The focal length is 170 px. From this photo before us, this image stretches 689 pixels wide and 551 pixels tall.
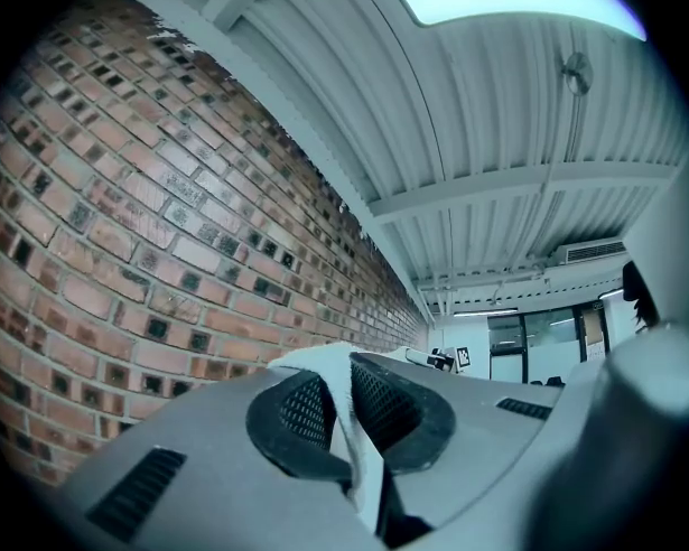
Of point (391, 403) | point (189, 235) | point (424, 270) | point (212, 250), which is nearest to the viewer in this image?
point (391, 403)

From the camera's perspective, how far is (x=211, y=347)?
31.9 centimetres

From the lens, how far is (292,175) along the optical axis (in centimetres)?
59.5

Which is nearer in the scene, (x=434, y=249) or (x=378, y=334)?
(x=378, y=334)

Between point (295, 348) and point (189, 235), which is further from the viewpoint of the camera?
point (295, 348)

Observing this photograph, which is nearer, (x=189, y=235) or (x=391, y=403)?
(x=391, y=403)

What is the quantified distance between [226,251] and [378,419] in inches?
18.25

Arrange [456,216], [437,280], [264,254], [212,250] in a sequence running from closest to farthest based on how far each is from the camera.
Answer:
[212,250], [264,254], [456,216], [437,280]

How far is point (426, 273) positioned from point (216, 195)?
2.729 m

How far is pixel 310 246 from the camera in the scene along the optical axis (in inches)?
25.73

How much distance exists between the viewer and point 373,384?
0.267 ft

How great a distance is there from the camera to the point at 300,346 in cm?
55.8

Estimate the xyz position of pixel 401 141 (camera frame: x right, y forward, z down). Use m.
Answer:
(0.386, 0.920, -0.894)

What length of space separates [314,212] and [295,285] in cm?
33.0

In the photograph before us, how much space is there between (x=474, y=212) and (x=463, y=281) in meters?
1.171

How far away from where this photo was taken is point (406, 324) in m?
1.869

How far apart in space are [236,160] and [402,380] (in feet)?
2.035

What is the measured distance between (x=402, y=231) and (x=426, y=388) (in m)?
1.861

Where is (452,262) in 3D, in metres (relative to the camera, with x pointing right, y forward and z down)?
(1.493, 2.121, -0.173)

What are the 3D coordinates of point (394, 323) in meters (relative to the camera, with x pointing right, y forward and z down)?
(0.460, 1.485, 0.437)

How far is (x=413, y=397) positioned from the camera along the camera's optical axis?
0.057 metres

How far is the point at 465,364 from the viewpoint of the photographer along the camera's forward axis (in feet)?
1.174

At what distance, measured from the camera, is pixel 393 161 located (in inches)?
42.68
